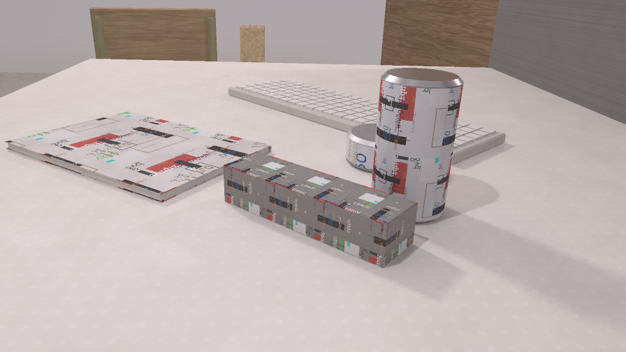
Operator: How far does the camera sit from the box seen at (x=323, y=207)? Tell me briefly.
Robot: Close to 36.3 cm.
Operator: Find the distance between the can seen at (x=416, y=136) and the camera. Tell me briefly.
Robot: Around 37.6 cm.
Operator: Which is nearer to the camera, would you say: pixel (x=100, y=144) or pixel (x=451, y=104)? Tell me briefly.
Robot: Looks like pixel (x=451, y=104).
